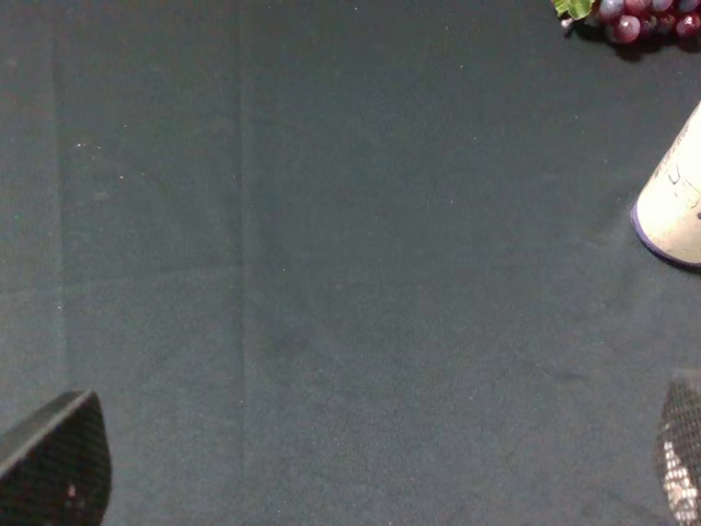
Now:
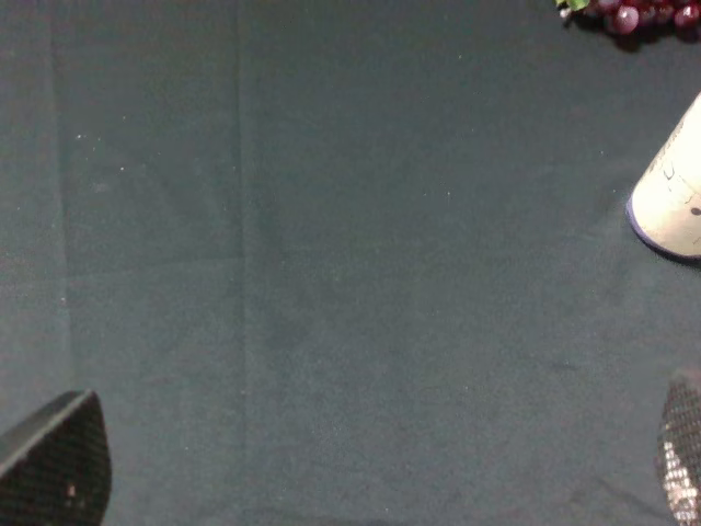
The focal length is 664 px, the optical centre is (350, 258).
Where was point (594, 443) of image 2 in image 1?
[603, 454]
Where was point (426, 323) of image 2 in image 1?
[429, 332]
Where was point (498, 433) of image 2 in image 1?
[505, 444]
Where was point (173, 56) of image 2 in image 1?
[174, 66]
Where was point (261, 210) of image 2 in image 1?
[261, 218]
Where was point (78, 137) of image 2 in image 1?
[77, 146]
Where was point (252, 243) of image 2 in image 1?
[252, 251]
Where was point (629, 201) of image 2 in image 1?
[634, 208]
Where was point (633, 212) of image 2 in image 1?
[638, 219]
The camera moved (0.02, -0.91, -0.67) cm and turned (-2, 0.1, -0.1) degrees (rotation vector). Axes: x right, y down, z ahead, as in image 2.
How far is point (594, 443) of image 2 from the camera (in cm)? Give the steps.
Match in image 1: (603, 454)
Lens distortion: small
Without the rotation = (603, 454) rotated by (2, -0.1, 0.1) degrees = (599, 429)
Parallax in y = 429 - 443 = -14 px
Pixels from centre = 429 - 258 = 171 px
Depth = (focal length * move down - pixels from centre * move ahead) / parallax = (664 * (-0.91) - 171 * (-0.67)) / (-14) = (-604.24 - (-114.57)) / (-14) = -489.67 / (-14) = 35.0 cm
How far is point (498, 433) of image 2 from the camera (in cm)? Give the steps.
Match in image 1: (505, 444)
Lens distortion: small
Without the rotation = (505, 444) rotated by (2, -0.1, 0.1) degrees = (502, 419)
Parallax in y = 419 - 433 = -14 px
Pixels from centre = 419 - 258 = 161 px
Depth = (focal length * move down - pixels from centre * move ahead) / parallax = (664 * (-0.91) - 161 * (-0.67)) / (-14) = (-604.24 - (-107.87)) / (-14) = -496.37 / (-14) = 35.5 cm
